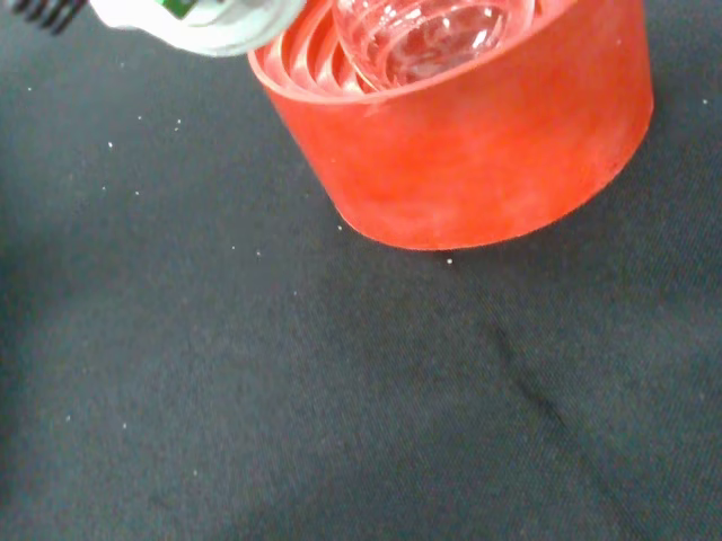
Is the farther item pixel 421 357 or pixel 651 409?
pixel 421 357

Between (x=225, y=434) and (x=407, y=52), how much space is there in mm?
106

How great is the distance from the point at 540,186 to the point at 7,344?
173mm

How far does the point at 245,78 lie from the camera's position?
0.267m

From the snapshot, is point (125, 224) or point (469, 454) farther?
point (125, 224)

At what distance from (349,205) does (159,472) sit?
82mm

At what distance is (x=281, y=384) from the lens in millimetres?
173

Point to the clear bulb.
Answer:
(420, 35)

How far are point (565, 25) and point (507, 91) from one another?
0.016 m

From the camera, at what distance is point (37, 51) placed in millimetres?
356

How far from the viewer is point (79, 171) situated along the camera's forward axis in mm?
270

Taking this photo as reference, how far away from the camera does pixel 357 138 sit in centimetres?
15.1

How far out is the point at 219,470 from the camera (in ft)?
0.540

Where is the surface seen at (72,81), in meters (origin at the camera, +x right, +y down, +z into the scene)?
(-0.134, -0.087, 0.320)

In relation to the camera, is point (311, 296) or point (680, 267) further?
point (311, 296)

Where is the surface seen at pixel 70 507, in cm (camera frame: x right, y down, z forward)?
(-7.3, 5.9, 17.4)

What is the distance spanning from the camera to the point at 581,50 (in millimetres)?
142

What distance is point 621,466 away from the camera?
132mm
